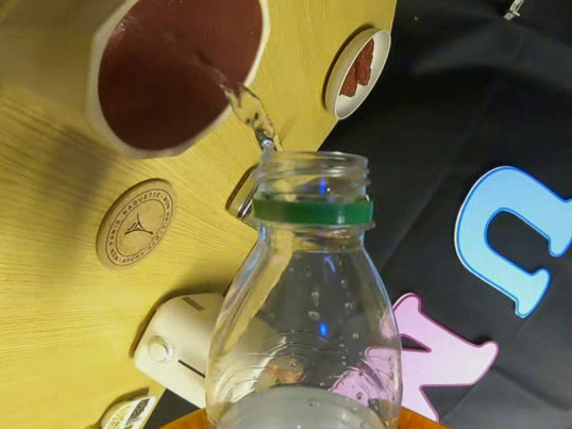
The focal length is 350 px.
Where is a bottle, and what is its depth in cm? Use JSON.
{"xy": [302, 373], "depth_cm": 8.7}
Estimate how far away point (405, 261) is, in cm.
69.6
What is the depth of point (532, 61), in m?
0.65
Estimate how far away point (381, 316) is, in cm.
9.4
